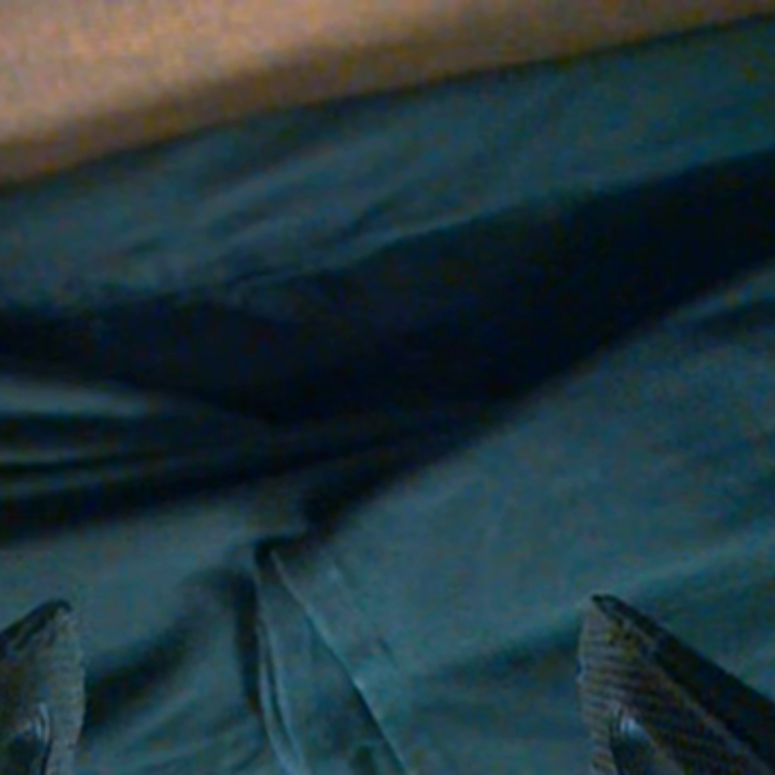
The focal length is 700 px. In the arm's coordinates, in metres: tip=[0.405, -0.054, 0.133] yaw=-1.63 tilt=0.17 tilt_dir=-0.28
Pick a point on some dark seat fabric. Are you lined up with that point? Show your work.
Dark seat fabric: at (392, 367)
Spot straight below the gripper: (318, 375)
Offset right in the picture: about 0.024 m
Offset up in the picture: about 0.002 m
Picture right, in the arm's axes = (cos(yaw), sin(yaw)) = (cos(-1.63), sin(-1.63)) = (-0.059, -0.998)
Picture up, in the arm's axes = (-sin(yaw), cos(yaw)) = (0.998, -0.059)
Move = offset right * picture right + offset up * picture up = 0.024 * (-0.059, -0.998) + 0.002 * (0.998, -0.059) = (0.001, -0.024) m
New position = tip + move = (0.405, -0.054) + (0.001, -0.024) = (0.406, -0.078) m
Distance to move = sqrt(0.001^2 + (-0.024)^2) = 0.024 m
Lined up (within 0.02 m)? 0.024 >= 0.02, so no
